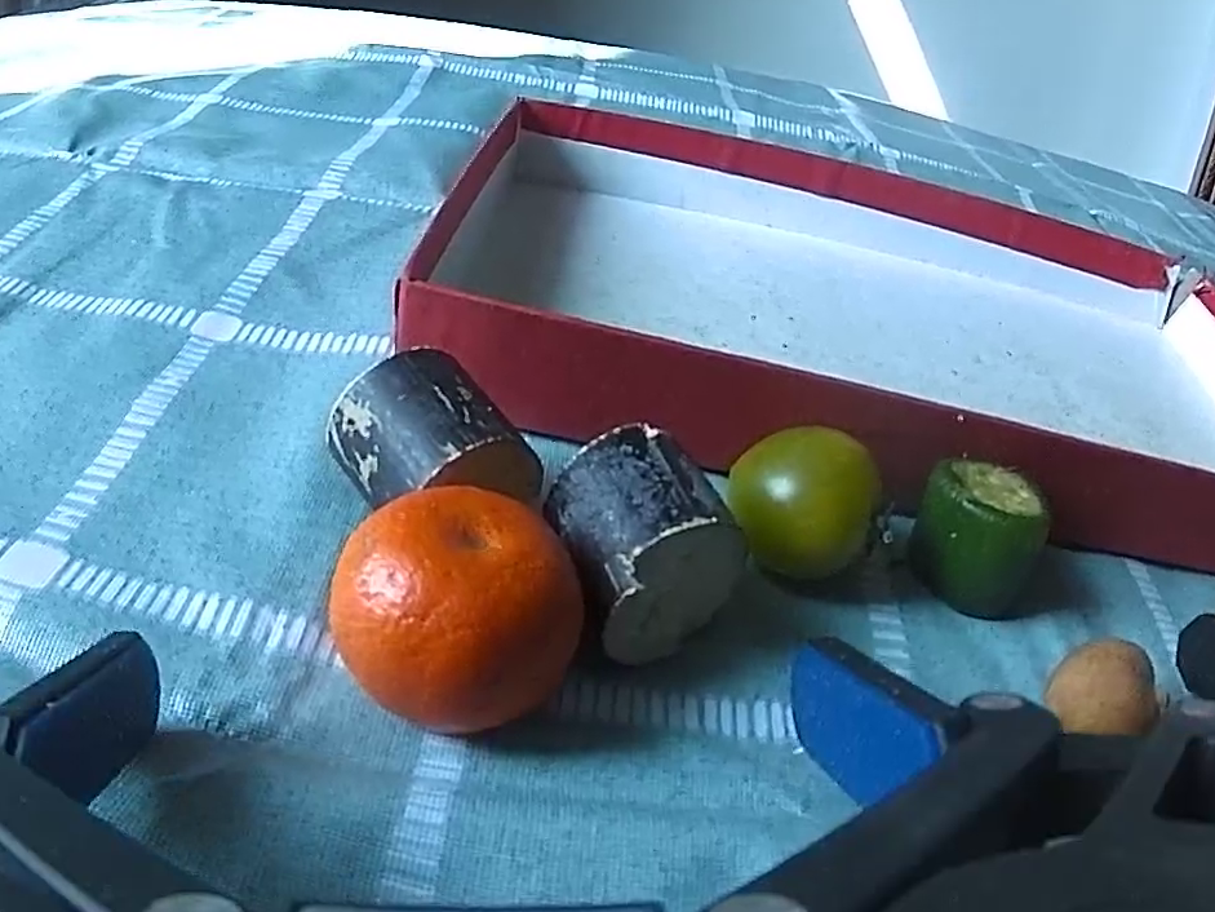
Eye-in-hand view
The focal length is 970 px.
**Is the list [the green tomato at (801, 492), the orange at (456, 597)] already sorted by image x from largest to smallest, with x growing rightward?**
yes

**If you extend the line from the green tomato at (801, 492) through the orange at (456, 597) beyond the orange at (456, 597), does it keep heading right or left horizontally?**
left

